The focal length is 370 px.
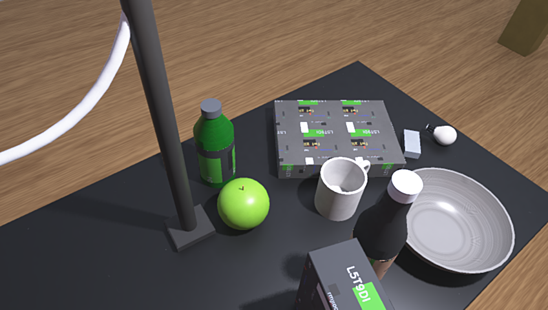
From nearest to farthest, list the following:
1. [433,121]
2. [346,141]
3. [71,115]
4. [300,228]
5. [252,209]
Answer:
[71,115] < [252,209] < [300,228] < [346,141] < [433,121]

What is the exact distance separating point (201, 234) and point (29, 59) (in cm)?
194.4

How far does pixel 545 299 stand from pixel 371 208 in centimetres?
123.9

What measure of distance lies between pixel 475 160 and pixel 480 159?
0.011 meters

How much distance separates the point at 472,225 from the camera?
60.0cm

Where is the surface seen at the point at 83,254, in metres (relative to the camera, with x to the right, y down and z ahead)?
(-0.279, 0.145, 0.547)

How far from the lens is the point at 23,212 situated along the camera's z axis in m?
1.378

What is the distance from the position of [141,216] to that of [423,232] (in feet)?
1.475

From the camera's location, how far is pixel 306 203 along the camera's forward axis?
62.5cm

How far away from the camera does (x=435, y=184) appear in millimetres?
629

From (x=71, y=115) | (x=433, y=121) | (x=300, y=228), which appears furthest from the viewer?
(x=433, y=121)

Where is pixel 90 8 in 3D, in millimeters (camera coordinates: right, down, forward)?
(-1147, -917, 2337)

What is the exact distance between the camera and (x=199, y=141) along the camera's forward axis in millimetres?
556

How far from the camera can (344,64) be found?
2089 millimetres

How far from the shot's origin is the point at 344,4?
2.542 meters

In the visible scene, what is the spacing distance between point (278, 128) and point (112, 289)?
368mm

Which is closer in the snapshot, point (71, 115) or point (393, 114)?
point (71, 115)

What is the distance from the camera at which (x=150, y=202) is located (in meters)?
0.611

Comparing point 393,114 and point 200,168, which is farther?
point 393,114

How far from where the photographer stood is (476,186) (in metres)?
0.605

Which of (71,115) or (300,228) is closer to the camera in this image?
(71,115)

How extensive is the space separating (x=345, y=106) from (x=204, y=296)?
16.98 inches

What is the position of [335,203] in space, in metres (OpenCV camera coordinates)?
(0.094, 0.073, 0.569)
